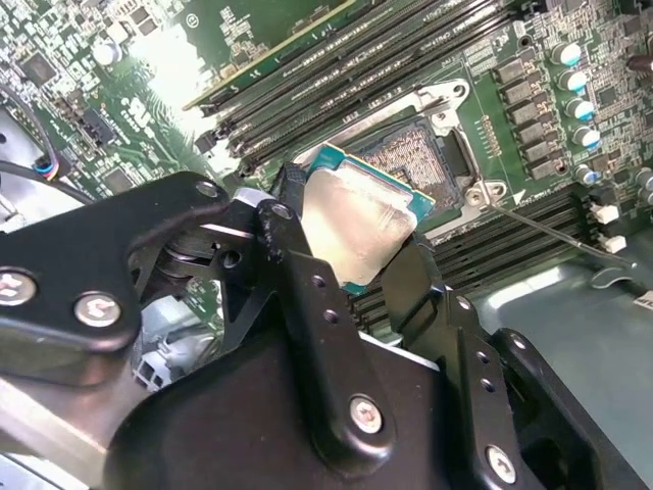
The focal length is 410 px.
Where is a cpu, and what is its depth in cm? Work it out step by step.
Location: (360, 222)
Endpoints: (307, 174), (397, 251)
Span in the image = sqrt((397 - 307)**2 + (251 - 174)**2) = 118 px
Actual span ~ 4.3 cm
Depth = focal length * actual span / span in the image = 410 * 4.3 / 118 = 14.9 cm
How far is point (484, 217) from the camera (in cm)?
21.5
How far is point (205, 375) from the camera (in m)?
0.064
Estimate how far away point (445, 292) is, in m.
0.122
